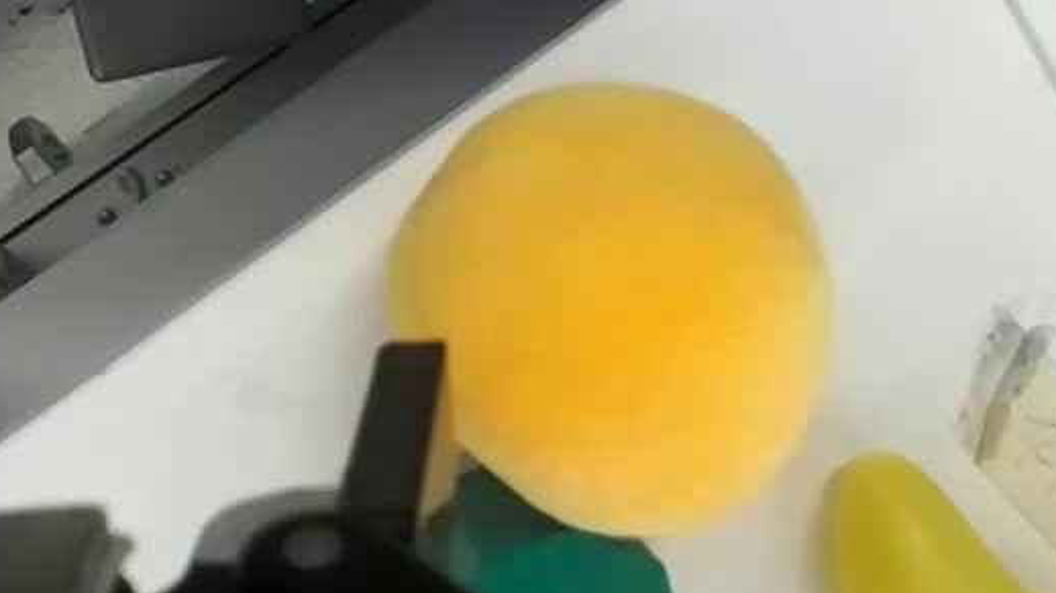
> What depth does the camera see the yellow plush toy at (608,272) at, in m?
In camera coordinates, the yellow plush toy at (608,272) has a depth of 0.201m.
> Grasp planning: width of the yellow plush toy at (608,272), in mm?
The real-world width of the yellow plush toy at (608,272) is close to 63mm.
